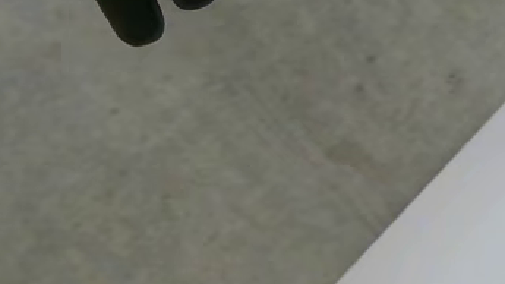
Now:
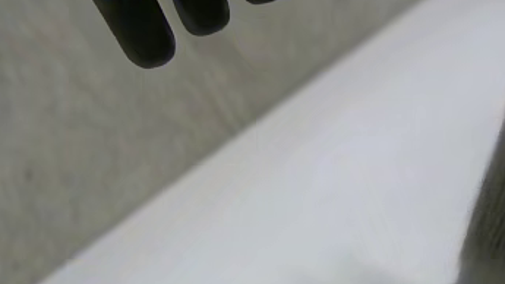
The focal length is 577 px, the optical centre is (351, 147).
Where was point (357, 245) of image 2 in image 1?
out of view
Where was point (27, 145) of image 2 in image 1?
[198, 273]
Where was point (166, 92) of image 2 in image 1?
[311, 204]
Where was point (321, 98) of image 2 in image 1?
[460, 187]
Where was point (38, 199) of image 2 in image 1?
out of view
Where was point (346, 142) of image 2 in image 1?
out of view
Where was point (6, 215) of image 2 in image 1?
out of view
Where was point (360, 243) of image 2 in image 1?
out of view
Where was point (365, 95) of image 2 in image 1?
out of view
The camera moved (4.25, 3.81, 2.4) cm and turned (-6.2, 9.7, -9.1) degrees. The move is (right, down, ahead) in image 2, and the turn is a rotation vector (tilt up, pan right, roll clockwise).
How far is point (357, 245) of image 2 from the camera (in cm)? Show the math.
Match in image 1: out of view, so can't triangulate
Depth by eye ≈ 34.2 cm
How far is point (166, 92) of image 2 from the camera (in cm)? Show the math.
Match in image 1: (311, 204)
Lens distortion: small
Corrected for the turn = (311, 204) rotated by (6.2, -9.7, 9.1) degrees = (208, 127)
Shift in x = 208 - 166 = 42 px
Pixels from centre = 208 - 351 = -143 px
Depth = (focal length × move right - pixels from centre × move ahead) / shift = (577 × 4.25 - (-143) × 2.4) / 42 = (2452.25 - (-343.2)) / 42 = 2795.45 / 42 = 66.6 cm
